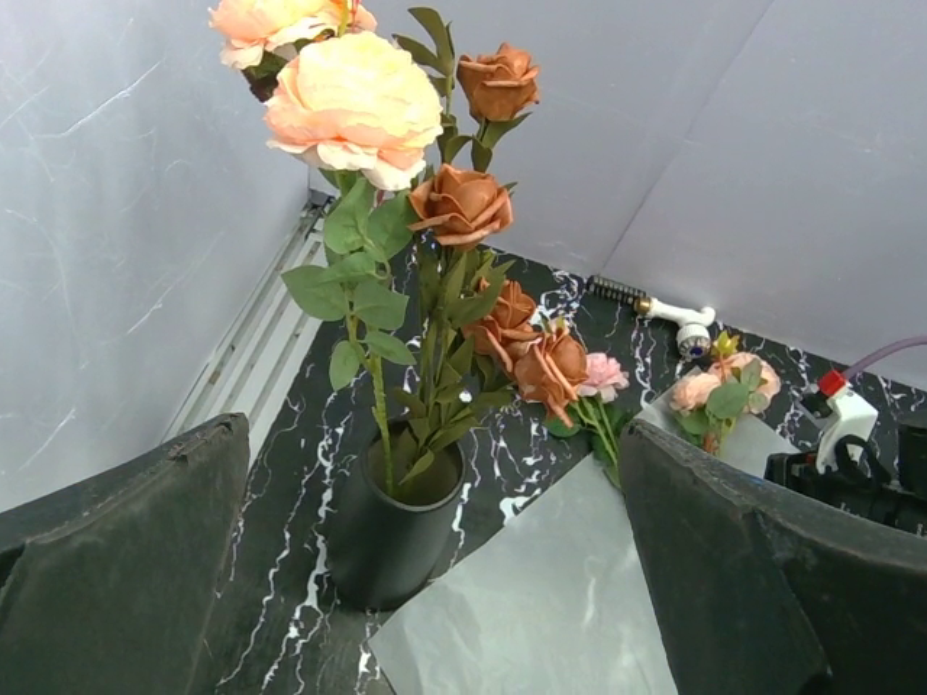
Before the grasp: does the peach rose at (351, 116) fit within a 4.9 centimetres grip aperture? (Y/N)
N

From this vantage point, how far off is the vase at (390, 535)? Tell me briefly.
Looks like 42.2 centimetres.

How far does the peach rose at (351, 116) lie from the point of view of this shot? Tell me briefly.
Depth: 26.7 centimetres.

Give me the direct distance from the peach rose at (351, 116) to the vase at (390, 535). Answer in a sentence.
My estimate is 27.2 centimetres.

